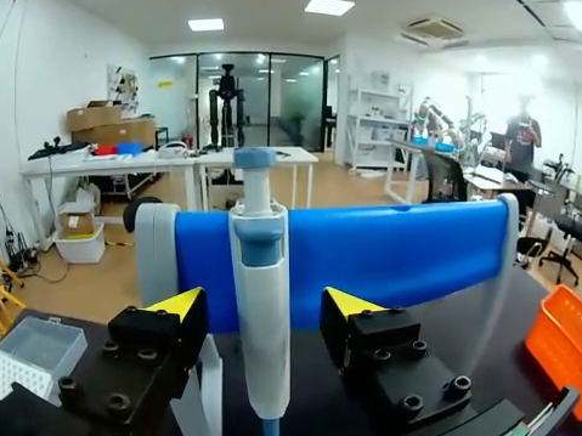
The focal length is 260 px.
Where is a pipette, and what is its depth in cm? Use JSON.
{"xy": [261, 293], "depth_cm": 9.8}
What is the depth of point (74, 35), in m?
2.097
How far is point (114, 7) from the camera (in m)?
2.419
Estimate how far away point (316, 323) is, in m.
0.136
